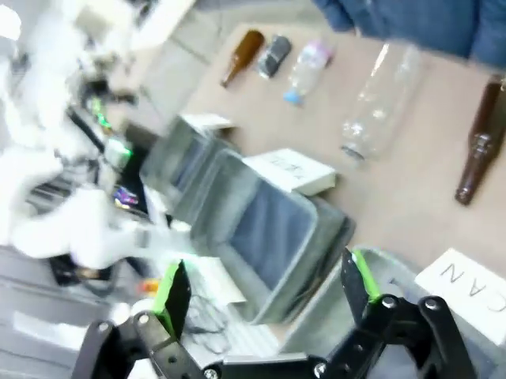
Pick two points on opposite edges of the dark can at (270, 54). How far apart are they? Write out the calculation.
Real span ~ 5.2 cm
Edges: (264, 50), (282, 62)
Apparent span = sqrt((282 - 264)**2 + (62 - 50)**2) = 22 px
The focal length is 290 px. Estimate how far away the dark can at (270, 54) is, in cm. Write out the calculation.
Distance = focal length * real span / apparent span = 290 * 5.2 / 22 = 68.5 cm
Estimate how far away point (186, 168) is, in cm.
86.1
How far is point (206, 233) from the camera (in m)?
0.63
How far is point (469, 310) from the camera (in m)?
0.21
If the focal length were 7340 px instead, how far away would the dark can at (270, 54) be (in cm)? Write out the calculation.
Distance = focal length * real span / apparent span = 7340 * 5.2 / 22 = 1734.9 cm
